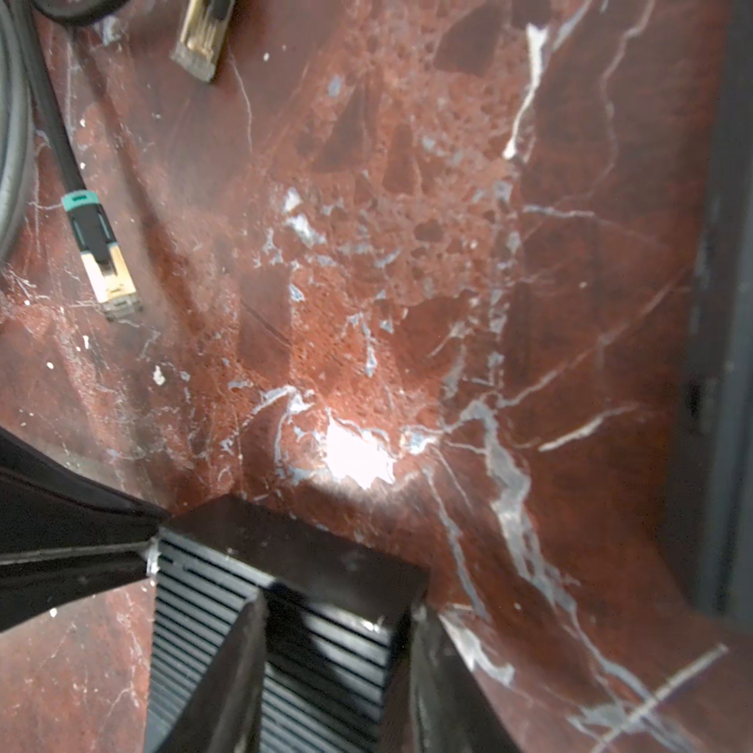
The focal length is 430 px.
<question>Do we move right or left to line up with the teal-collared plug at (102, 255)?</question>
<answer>My answer: left.</answer>
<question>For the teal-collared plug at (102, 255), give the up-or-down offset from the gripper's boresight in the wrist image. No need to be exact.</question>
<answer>I'd say 6 centimetres up.</answer>
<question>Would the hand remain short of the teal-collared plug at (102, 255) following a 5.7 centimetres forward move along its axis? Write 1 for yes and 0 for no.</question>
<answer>1</answer>
